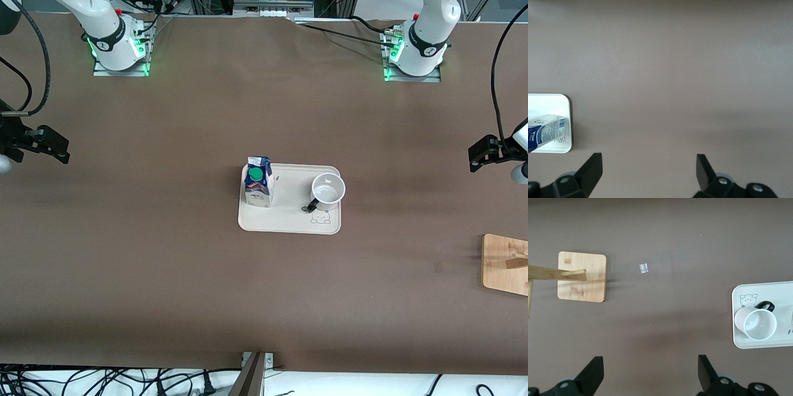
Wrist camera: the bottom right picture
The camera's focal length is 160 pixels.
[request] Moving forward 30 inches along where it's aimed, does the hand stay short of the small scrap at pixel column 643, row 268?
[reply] no
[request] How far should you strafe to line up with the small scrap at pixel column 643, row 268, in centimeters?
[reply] 5.1 centimeters to the left
